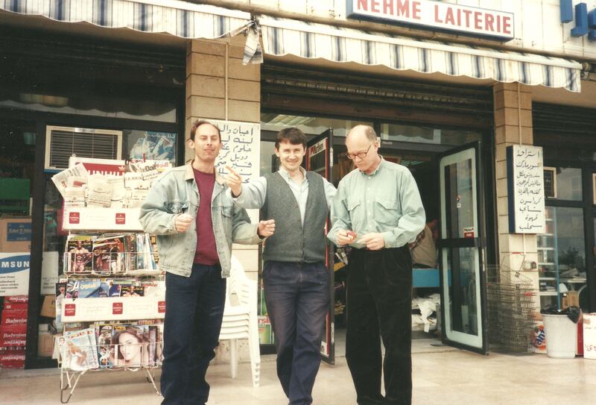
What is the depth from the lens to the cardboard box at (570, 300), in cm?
762.9
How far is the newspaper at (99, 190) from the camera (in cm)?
405.1
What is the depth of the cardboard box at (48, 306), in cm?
522.7
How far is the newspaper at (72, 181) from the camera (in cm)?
402.3
